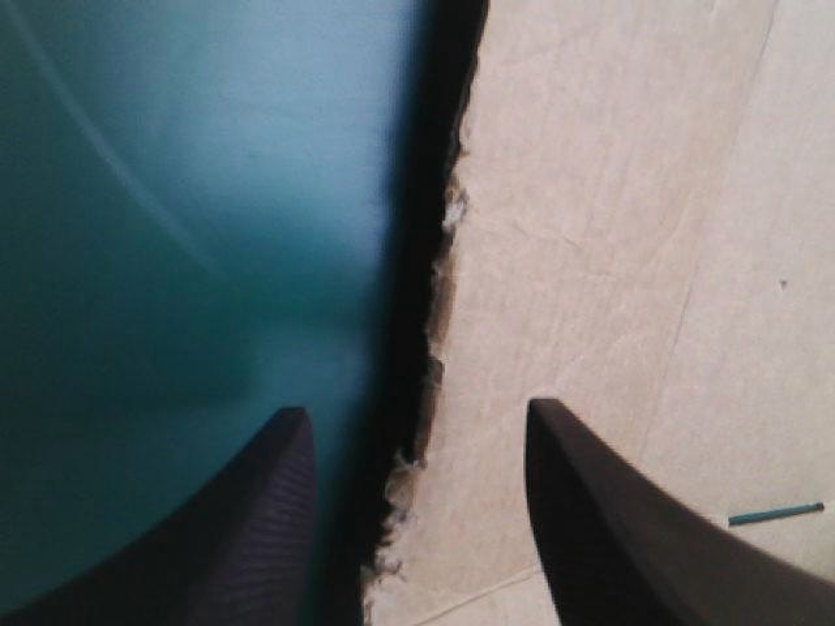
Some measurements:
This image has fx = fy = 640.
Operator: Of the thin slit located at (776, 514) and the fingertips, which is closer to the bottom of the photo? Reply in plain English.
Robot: The thin slit located at (776, 514) is nearer the bottom of the photo than the fingertips.
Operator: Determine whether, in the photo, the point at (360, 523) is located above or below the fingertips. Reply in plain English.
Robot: In the photo, the point at (360, 523) is below the fingertips.
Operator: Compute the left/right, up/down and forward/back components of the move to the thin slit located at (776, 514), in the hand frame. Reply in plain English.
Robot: Go 144 mm to the right, 107 mm down and 107 mm forward.
